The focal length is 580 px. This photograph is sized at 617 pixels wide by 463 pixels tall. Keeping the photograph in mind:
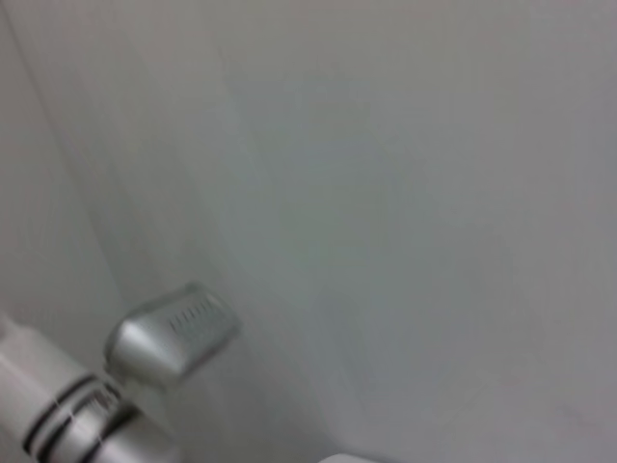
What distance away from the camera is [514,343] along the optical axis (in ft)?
1.56

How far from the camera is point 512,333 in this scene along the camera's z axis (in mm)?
472

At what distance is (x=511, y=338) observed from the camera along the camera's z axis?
0.47m
